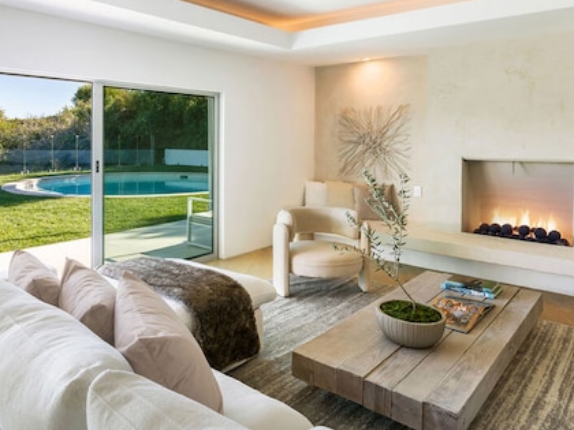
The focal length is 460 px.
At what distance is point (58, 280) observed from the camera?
5.95 ft

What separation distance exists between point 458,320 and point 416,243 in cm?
231

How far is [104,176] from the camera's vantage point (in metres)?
4.12

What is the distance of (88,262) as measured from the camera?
4.22 m

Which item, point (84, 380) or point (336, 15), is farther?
point (336, 15)

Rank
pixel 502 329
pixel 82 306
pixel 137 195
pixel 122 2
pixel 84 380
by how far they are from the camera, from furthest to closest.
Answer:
pixel 137 195
pixel 122 2
pixel 502 329
pixel 82 306
pixel 84 380

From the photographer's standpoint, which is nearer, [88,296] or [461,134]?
[88,296]

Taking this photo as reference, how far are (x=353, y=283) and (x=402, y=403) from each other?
2585 millimetres

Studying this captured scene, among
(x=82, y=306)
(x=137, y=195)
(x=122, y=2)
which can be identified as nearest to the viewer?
(x=82, y=306)

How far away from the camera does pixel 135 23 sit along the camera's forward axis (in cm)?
375

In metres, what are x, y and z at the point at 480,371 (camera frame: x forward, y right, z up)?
(2.23, 0.85, -0.70)

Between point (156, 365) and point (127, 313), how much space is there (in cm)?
30

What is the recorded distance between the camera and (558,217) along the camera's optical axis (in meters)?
5.02

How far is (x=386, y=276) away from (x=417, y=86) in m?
2.36

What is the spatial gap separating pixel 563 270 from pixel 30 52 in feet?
15.8

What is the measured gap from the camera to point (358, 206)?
18.9 feet

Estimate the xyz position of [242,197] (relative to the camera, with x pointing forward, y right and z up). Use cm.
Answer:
(549, -55, 22)

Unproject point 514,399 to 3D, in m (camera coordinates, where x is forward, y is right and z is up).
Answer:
(2.64, 1.18, -0.97)

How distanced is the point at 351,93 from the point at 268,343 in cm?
398

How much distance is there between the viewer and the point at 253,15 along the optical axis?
480cm

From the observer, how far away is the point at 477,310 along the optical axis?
2942mm

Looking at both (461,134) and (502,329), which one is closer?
(502,329)

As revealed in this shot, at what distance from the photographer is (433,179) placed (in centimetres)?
539
